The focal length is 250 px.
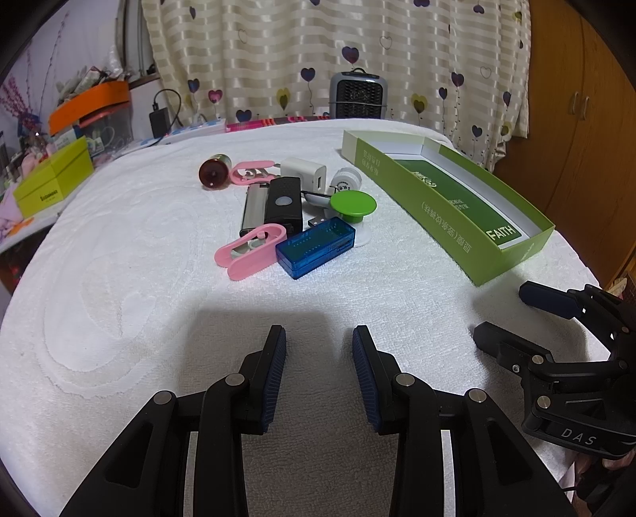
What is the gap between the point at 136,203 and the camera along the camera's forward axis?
21.6 cm

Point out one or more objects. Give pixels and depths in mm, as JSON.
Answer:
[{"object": "silver lighter", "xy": [253, 207], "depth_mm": 190}, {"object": "white textured towel", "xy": [119, 286], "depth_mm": 139}, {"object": "white charger plug", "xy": [304, 177], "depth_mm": 206}, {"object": "small grey heater", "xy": [358, 96], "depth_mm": 394}, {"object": "pink clip", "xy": [251, 257], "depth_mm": 145}, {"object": "black remote", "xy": [283, 204], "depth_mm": 176}]

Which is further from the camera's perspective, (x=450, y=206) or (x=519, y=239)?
(x=519, y=239)

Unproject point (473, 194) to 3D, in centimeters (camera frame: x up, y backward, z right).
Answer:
(9.5, -25.2, 19.7)

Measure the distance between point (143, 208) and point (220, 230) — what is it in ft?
0.374

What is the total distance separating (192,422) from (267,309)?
0.080 meters

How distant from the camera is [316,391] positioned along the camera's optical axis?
0.344 ft

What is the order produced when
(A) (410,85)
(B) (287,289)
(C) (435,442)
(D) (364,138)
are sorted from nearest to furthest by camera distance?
1. (C) (435,442)
2. (B) (287,289)
3. (D) (364,138)
4. (A) (410,85)

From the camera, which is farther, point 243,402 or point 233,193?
point 233,193

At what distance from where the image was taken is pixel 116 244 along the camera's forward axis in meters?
0.170

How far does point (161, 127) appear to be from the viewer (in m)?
0.387

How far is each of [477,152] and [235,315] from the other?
1.069 metres

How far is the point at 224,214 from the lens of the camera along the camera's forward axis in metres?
0.202

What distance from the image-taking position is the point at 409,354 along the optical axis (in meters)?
0.118

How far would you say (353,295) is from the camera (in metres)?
0.145

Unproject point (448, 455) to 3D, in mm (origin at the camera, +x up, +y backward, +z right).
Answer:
(-87, -77, 61)

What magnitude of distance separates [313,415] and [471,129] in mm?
1076

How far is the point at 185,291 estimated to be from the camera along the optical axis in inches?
5.56
